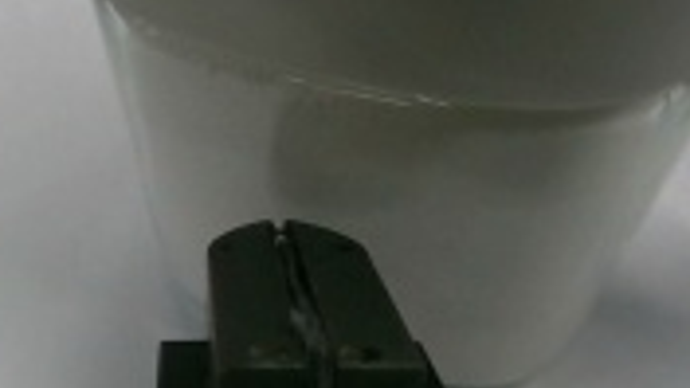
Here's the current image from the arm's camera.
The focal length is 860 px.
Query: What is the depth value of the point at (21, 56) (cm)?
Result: 18.1 cm.
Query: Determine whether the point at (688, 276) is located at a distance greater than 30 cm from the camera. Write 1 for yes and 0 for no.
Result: 0
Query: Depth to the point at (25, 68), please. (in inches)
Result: Maybe 7.0 in.
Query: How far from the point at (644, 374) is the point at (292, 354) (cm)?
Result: Approximately 8.3 cm.
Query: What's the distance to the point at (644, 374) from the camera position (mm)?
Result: 142 mm from the camera.
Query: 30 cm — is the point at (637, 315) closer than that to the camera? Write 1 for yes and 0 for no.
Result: 1
